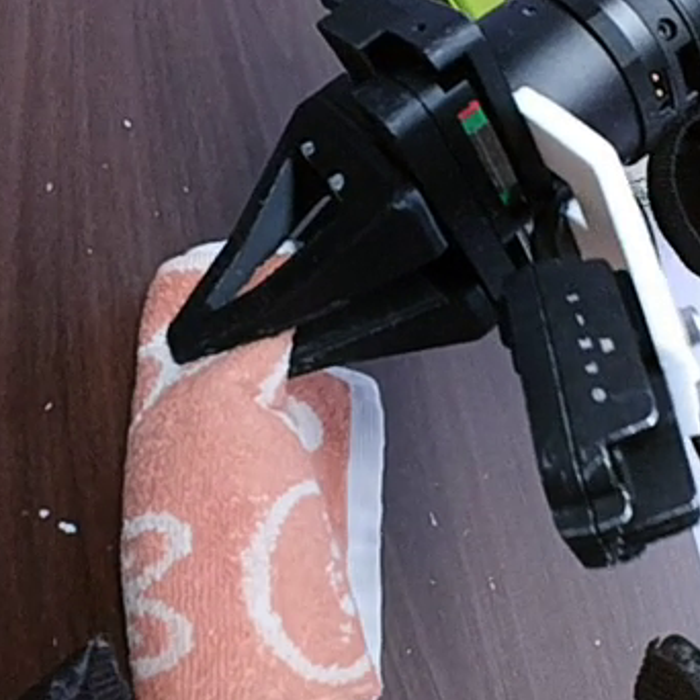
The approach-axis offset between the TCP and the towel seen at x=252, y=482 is 6.2 cm.
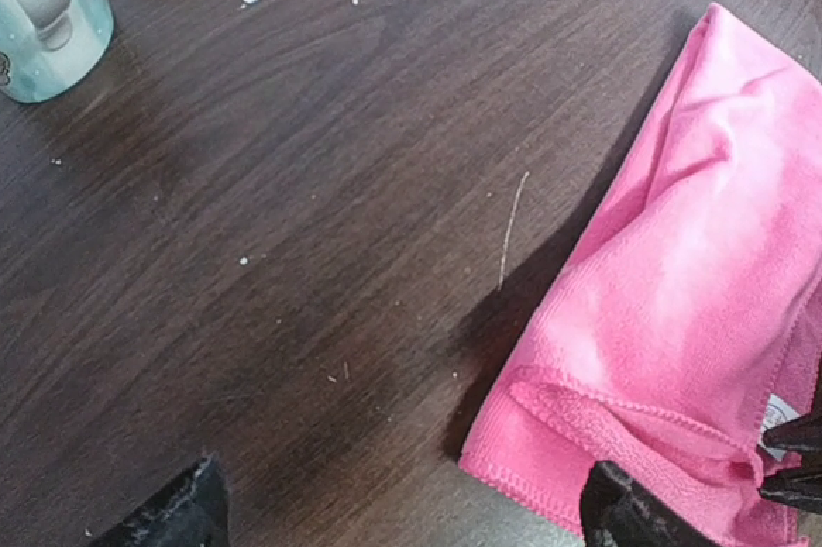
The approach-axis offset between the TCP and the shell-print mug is 6.4 cm.
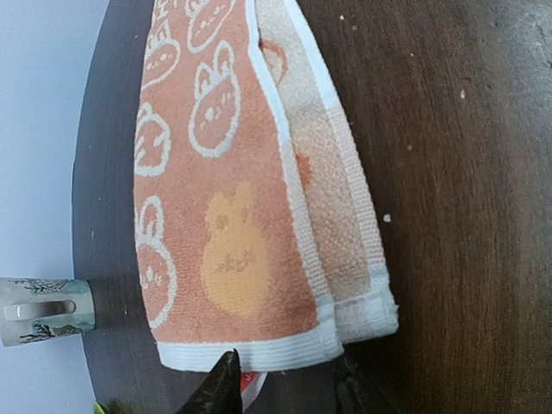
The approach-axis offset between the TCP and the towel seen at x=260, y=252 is 3.4 cm.
